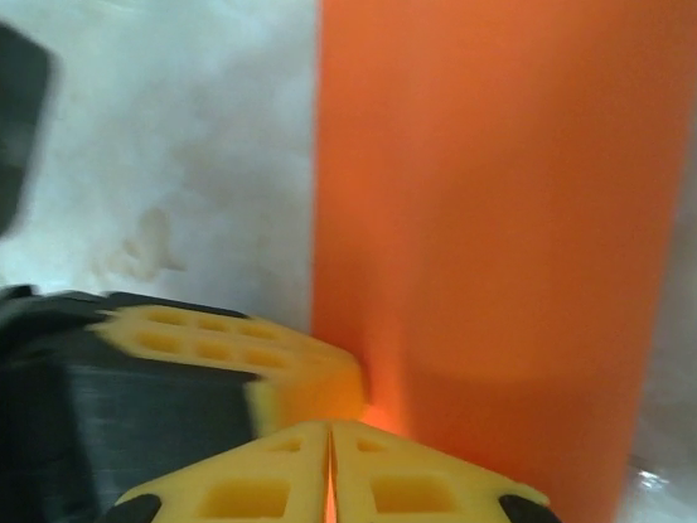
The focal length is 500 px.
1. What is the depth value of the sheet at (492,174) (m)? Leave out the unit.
0.100
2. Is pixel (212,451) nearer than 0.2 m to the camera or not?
yes
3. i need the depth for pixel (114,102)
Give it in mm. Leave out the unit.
191
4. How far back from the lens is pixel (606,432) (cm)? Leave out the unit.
9.5
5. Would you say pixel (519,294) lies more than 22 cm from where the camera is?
no
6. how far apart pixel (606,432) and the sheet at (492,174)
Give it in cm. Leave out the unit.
5.4
